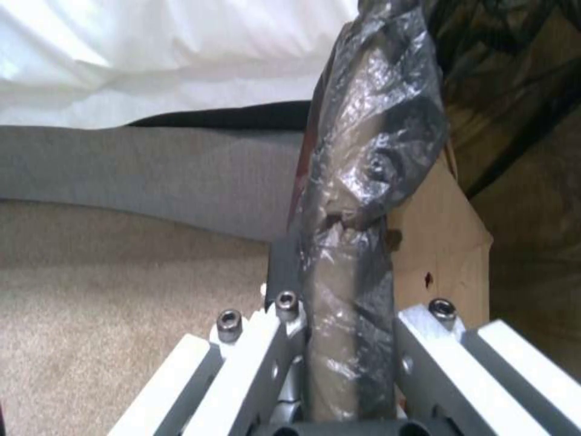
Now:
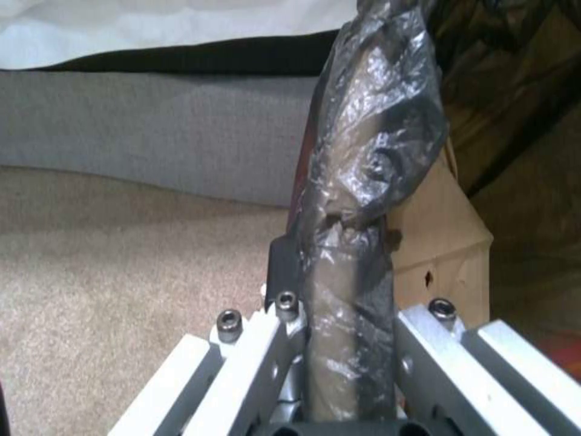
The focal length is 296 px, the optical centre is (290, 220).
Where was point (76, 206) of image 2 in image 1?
[119, 242]
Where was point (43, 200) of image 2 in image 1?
[90, 236]
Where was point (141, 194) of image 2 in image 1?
[177, 233]
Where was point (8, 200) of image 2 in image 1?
[60, 235]
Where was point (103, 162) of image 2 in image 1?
[145, 202]
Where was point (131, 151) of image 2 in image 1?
[171, 193]
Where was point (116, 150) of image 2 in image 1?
[158, 192]
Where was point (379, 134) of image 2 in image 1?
moved
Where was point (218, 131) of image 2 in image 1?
[253, 178]
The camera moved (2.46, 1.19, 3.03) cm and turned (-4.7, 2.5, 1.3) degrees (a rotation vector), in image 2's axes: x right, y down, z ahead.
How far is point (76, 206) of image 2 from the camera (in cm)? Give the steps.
Same point in image 1: (119, 242)
Lens distortion: small
With the camera's turn undone = (119, 242) rotated by (4.7, -2.5, -1.3) degrees = (102, 222)
Parallax in x = 102 - 76 = 26 px
Pixels from centre = 102 - 290 = -188 px
Depth = (focal length * move right - pixels from centre * move ahead) / parallax = (296 * 2.46 - (-188) * 3.03) / 26 = (728.16 - (-569.64)) / 26 = 1297.8 / 26 = 49.9 cm
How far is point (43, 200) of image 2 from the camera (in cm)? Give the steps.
Same point in image 1: (90, 236)
Lens distortion: small
With the camera's turn undone = (90, 236) rotated by (4.7, -2.5, -1.3) degrees = (71, 217)
Parallax in x = 71 - 43 = 28 px
Pixels from centre = 71 - 290 = -219 px
Depth = (focal length * move right - pixels from centre * move ahead) / parallax = (296 * 2.46 - (-219) * 3.03) / 28 = (728.16 - (-663.57)) / 28 = 1391.73 / 28 = 49.7 cm
